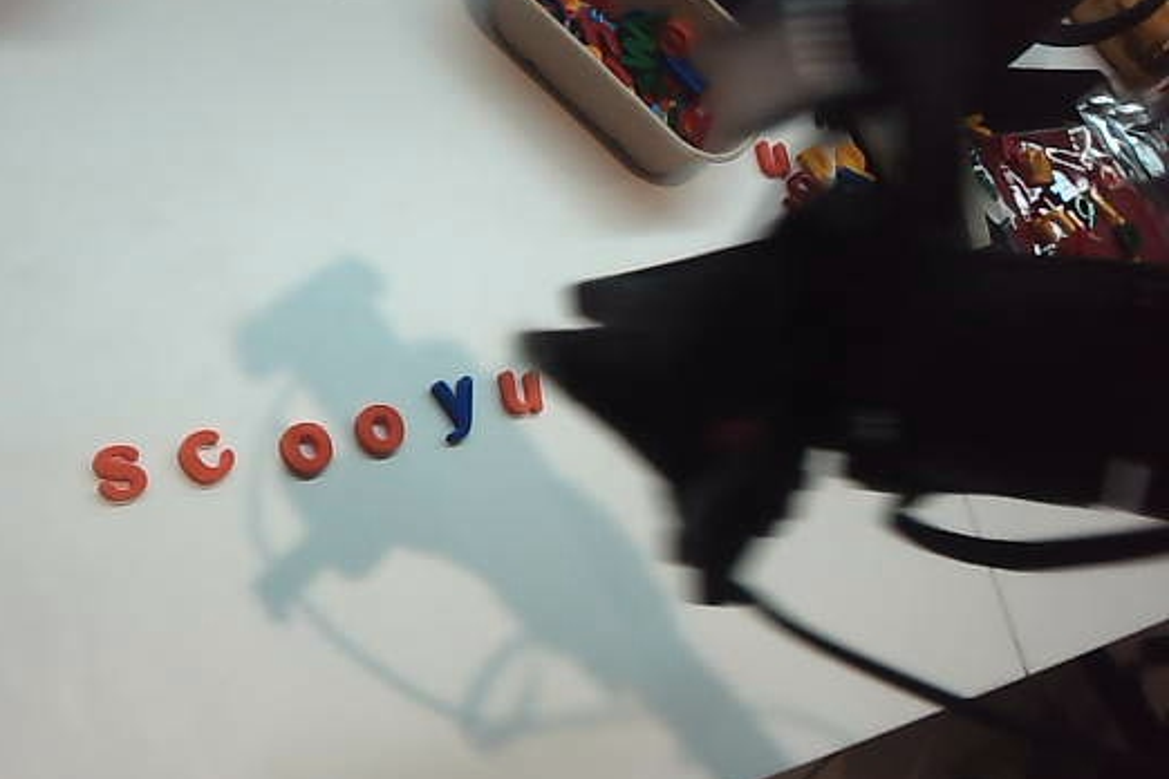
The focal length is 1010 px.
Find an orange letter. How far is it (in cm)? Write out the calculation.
Position in the image: (117, 464)
Opposite edges: (111, 445), (128, 501)
Size in pixels = sqrt((128 - 111)^2 + (501 - 445)^2) = 59 px
Actual size ≈ 2.5 cm
Distance = focal length * actual size / size in pixels = 1010 * 2.5 / 59 = 42.8 cm
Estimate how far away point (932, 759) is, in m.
1.587
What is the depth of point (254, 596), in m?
0.451
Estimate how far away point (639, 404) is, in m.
0.274
